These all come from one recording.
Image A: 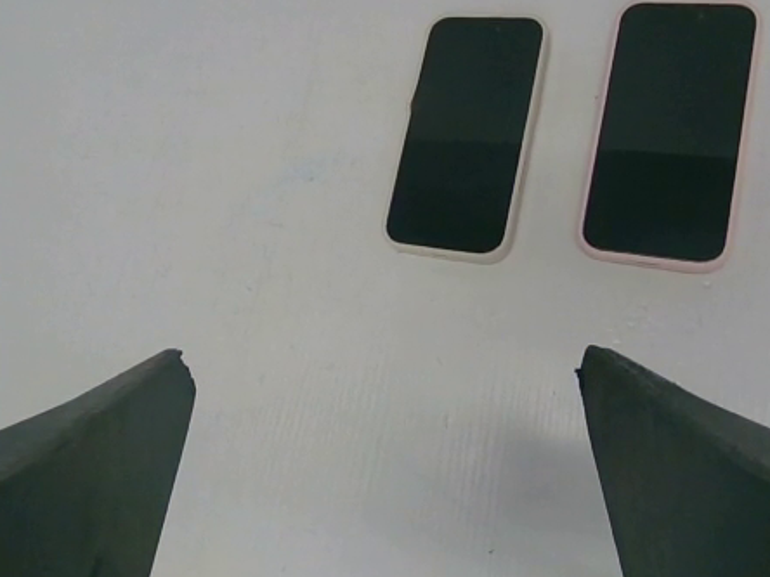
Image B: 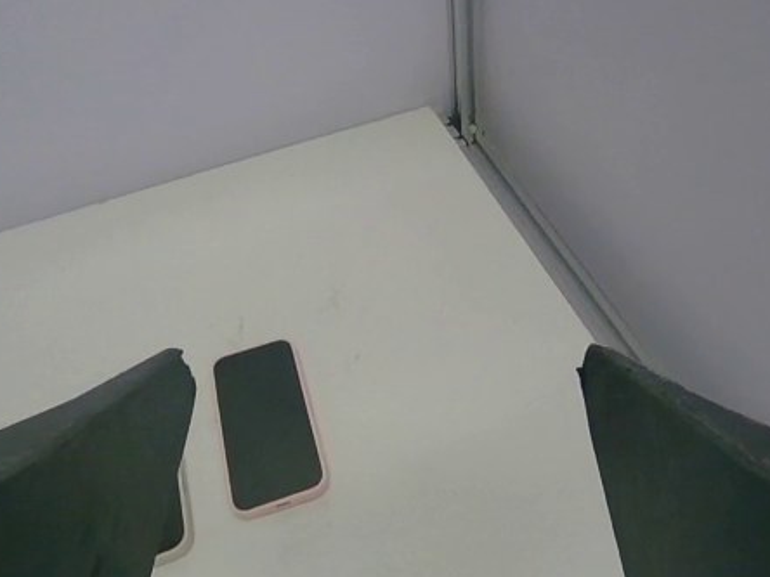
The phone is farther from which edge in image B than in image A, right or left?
right
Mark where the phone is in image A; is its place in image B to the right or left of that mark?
left
